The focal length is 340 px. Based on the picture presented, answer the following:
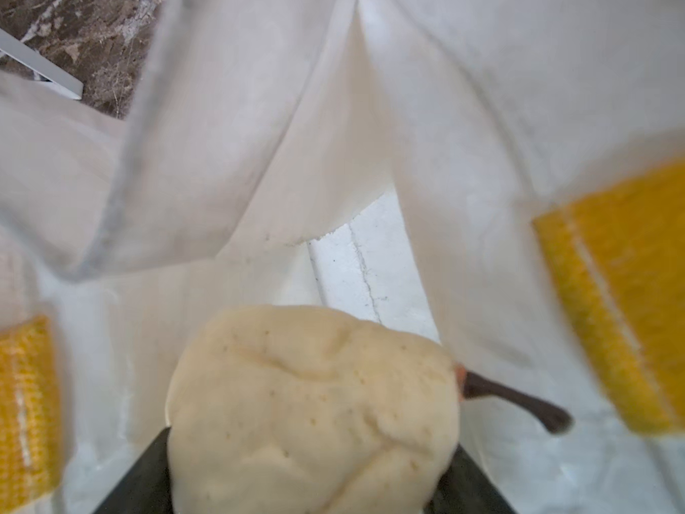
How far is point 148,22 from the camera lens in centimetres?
25.8

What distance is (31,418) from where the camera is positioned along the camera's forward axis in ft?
0.249

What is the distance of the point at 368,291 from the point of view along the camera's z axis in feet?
0.819

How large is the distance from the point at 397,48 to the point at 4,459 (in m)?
0.120

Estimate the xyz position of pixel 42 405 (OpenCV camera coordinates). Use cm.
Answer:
(-7.5, 3.5, 7.8)

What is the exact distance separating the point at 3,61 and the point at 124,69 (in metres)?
0.120

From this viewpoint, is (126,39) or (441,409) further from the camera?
(126,39)

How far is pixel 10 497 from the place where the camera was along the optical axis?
74 mm

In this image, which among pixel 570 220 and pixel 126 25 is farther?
pixel 126 25

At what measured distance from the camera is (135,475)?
0.069m

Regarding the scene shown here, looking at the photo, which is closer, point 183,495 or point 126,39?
point 183,495

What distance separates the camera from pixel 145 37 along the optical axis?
0.258m

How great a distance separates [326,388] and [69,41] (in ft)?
1.169

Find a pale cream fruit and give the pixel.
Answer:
[307,411]

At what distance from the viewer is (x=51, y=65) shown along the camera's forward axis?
22.6 cm

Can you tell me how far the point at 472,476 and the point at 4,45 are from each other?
320mm

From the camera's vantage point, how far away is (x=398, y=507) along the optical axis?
7.0 centimetres

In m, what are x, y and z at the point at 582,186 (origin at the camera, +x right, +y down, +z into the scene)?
(0.034, -0.010, 0.053)
